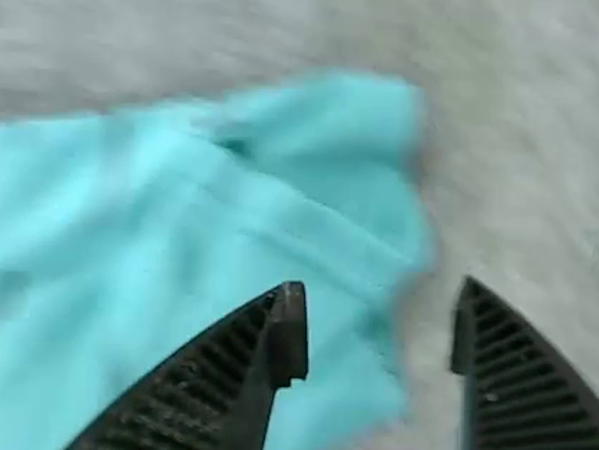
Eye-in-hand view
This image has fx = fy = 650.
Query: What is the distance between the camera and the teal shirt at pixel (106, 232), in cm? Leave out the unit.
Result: 21.5
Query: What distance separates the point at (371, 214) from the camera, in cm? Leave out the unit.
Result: 23.7
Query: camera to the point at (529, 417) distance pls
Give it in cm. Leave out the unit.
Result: 9.0
